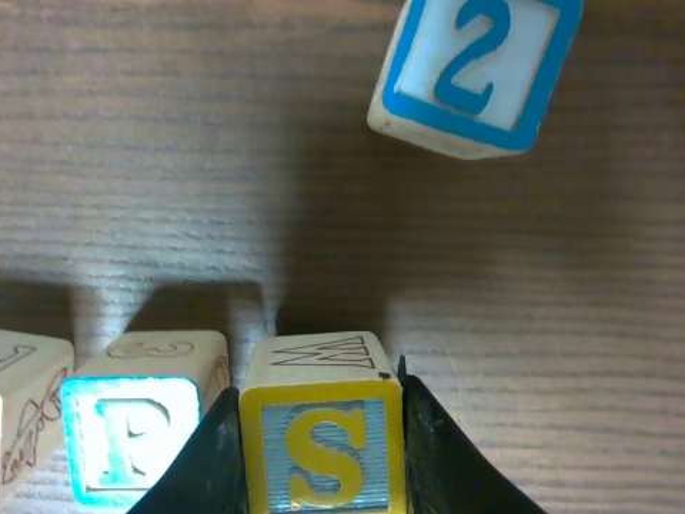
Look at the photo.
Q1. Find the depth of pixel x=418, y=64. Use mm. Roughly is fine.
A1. 85 millimetres

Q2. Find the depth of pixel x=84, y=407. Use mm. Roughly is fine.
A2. 91 millimetres

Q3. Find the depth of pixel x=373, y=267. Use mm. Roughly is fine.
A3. 121 millimetres

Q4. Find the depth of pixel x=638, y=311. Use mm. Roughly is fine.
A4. 126 millimetres

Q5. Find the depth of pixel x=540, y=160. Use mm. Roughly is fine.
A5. 119 millimetres

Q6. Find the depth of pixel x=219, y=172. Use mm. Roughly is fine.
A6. 115 millimetres

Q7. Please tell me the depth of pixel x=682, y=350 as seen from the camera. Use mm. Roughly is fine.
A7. 128 millimetres

